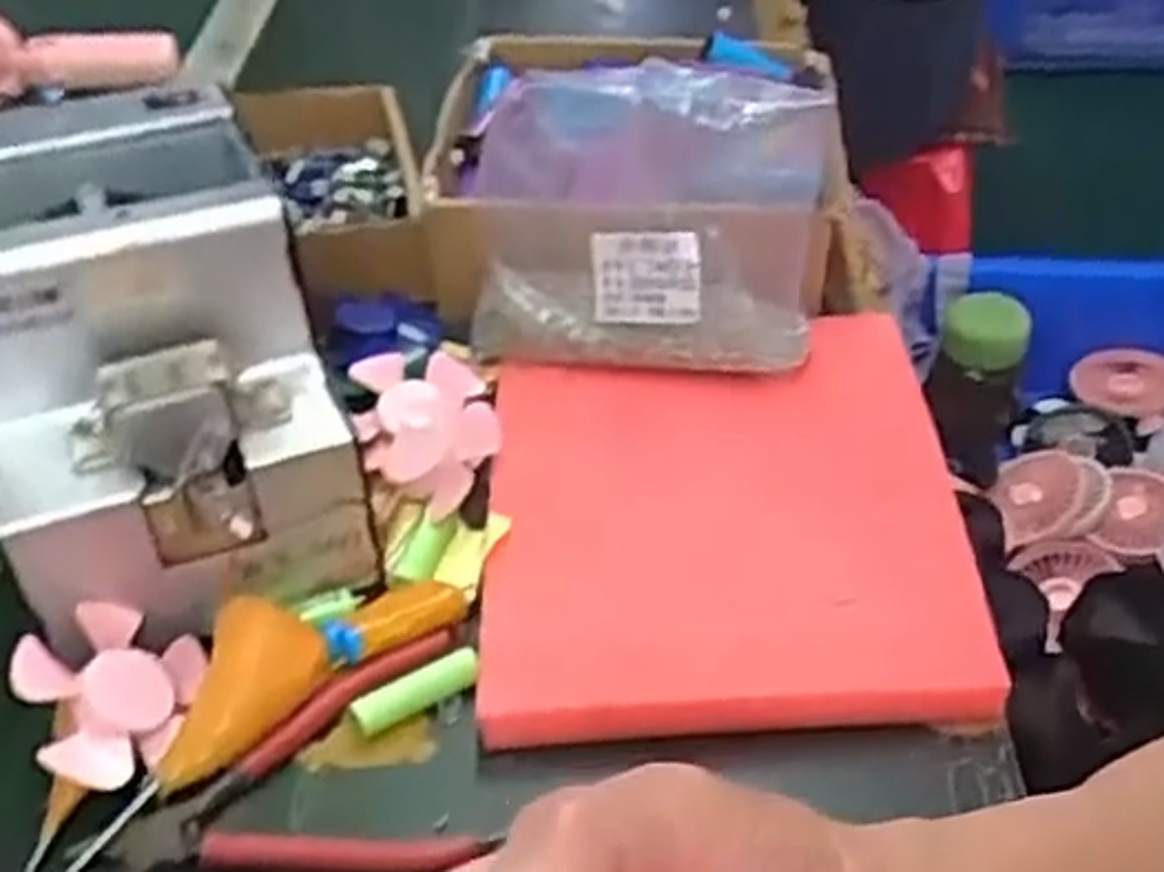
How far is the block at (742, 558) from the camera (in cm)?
56.6
